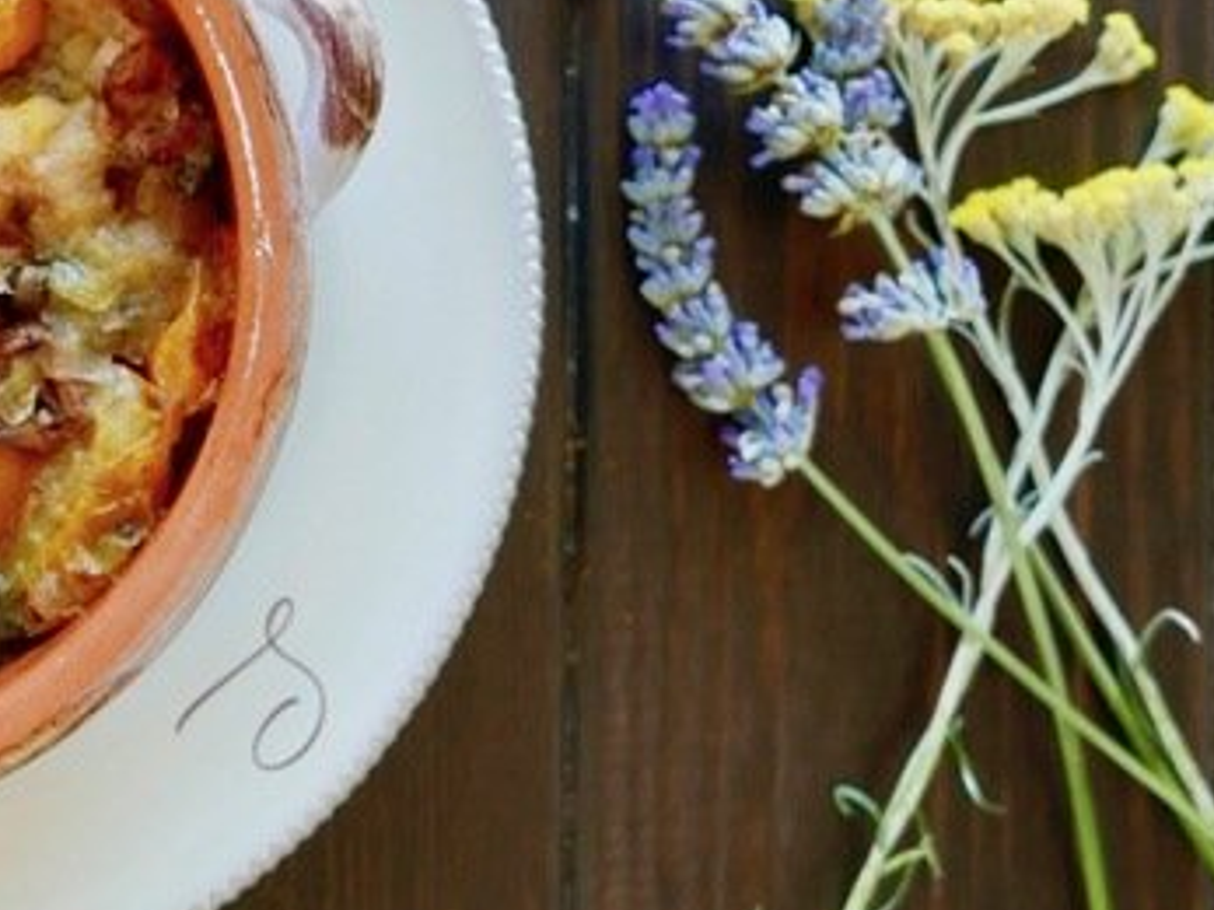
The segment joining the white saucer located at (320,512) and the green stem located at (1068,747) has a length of 14.5cm.
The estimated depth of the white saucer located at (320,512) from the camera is 59.9cm.
